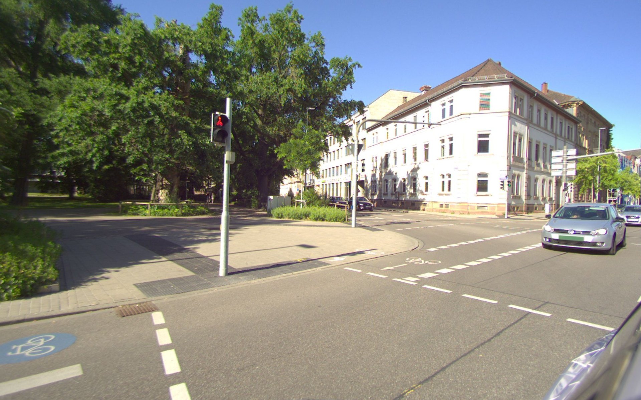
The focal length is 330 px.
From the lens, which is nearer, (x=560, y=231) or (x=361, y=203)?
(x=560, y=231)

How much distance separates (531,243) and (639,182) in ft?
209

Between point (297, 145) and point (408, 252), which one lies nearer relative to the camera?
point (408, 252)

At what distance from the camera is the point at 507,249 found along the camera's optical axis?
10.0 meters

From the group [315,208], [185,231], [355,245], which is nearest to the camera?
[355,245]

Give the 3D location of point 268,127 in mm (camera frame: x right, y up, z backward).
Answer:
(-4324, 6016, -30123)

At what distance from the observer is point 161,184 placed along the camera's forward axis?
23.8 m

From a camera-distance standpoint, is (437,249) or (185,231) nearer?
(437,249)

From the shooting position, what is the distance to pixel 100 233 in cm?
1070

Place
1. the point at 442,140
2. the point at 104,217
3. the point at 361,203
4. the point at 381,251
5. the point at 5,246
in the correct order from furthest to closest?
the point at 442,140 → the point at 361,203 → the point at 104,217 → the point at 381,251 → the point at 5,246

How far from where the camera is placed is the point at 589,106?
47.4 meters

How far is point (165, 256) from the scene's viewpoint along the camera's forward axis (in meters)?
7.83

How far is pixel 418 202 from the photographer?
39.5m

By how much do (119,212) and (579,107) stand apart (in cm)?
5567

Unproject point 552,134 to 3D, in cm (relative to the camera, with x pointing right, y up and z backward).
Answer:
(2733, 684, -3832)

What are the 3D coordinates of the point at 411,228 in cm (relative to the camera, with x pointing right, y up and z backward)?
(435, -145, -1522)

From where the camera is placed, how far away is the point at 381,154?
161 feet

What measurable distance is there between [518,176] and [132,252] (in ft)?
112

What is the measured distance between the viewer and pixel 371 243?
1085 centimetres

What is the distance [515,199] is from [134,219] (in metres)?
31.8

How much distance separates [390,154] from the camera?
4692cm

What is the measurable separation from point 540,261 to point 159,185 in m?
23.1

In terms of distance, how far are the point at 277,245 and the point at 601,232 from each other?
9195 millimetres
